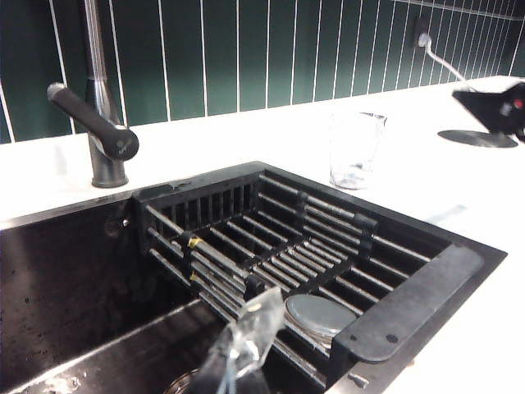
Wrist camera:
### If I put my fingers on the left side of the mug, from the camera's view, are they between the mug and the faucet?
Yes

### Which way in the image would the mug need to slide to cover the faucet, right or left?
Left

